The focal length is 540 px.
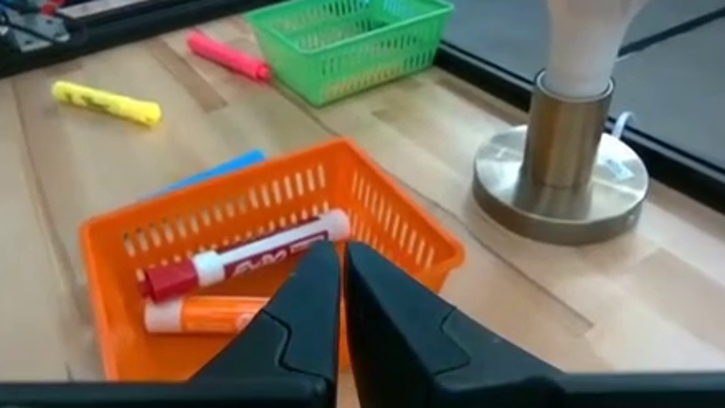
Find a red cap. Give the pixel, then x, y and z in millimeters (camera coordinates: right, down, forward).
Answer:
[170,279], at (-95, 38, 260)

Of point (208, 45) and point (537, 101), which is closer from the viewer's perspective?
point (537, 101)

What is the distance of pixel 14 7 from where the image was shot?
540mm

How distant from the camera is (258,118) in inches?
17.17

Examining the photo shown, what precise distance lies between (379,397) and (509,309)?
0.22 meters

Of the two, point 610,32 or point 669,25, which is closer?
point 610,32

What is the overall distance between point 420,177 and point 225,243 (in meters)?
0.15

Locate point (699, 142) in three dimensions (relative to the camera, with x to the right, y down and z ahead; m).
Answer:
(1.088, -0.202, 1.869)

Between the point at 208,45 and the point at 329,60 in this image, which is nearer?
the point at 329,60

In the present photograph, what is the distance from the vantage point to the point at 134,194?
36.2 centimetres

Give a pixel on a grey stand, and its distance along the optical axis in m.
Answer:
(562, 195), 0.328 m

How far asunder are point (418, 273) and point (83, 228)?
0.529 feet

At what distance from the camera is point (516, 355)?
6.7 centimetres

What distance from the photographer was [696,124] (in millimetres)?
1951

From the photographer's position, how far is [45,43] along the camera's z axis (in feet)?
1.72

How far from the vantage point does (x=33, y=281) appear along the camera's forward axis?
29.9 cm

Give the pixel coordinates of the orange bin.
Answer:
[387, 228]

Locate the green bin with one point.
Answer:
[349,33]

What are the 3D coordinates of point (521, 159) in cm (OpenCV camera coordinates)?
(10.0, -2.9, 35.7)

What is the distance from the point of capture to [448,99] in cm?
45.4
